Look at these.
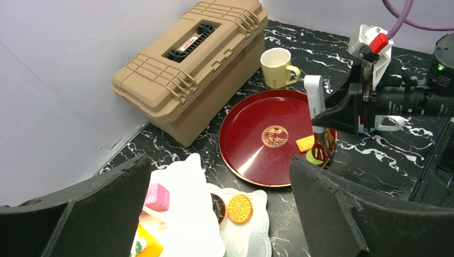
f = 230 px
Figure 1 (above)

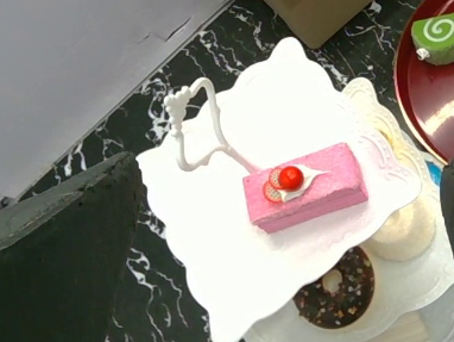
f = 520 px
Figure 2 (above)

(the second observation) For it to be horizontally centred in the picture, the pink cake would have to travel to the left.
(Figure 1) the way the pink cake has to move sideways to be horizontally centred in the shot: right.
